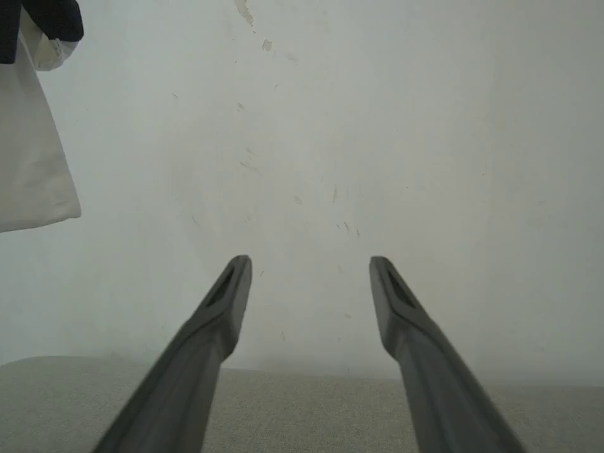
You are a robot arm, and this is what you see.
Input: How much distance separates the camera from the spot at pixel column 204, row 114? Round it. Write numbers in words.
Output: fifty-three centimetres
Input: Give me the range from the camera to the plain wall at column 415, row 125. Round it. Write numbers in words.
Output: forty-four centimetres
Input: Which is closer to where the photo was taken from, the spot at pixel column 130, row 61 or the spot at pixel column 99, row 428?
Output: the spot at pixel column 99, row 428
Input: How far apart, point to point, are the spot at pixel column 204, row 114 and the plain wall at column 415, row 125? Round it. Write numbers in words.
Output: thirty-four centimetres
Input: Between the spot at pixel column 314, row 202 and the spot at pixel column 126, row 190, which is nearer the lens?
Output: the spot at pixel column 314, row 202
